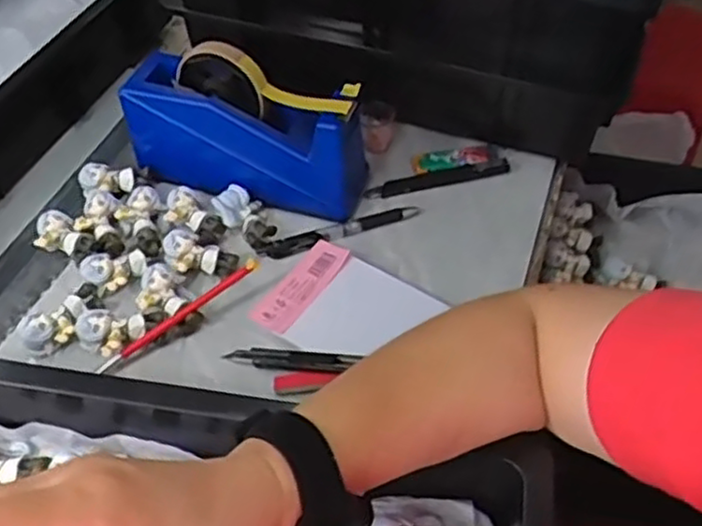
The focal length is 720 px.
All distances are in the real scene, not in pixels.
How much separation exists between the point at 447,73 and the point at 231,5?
209mm

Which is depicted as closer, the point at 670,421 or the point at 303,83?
the point at 670,421

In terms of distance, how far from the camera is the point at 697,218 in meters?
0.62

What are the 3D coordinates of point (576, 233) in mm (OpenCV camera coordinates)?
(204, -27, 649)

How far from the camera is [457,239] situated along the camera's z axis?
0.58 m

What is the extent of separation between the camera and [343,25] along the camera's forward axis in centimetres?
58.2

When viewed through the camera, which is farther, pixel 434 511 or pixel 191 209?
pixel 191 209

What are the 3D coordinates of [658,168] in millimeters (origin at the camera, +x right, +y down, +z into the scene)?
(265, -82, 617)

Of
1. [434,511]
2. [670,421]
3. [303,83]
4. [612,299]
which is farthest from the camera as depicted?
[303,83]

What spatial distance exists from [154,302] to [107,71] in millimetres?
288

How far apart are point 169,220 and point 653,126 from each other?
2.016 ft

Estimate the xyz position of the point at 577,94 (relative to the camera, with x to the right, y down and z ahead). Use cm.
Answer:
(16.8, -12.5, 53.1)

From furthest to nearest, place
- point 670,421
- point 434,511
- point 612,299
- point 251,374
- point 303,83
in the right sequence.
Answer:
point 303,83 → point 251,374 → point 434,511 → point 612,299 → point 670,421

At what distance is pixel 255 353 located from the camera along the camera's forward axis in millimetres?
524

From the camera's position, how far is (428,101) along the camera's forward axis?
1.940 ft

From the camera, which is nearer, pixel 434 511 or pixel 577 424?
pixel 577 424

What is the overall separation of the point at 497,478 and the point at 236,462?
7.18 inches

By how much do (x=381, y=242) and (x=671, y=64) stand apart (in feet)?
1.38

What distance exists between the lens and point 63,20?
74.8cm

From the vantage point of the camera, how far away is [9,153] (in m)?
0.63

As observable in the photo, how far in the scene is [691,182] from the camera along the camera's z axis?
612 mm

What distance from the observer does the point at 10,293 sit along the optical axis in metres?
0.57

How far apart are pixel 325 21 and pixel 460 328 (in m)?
0.32
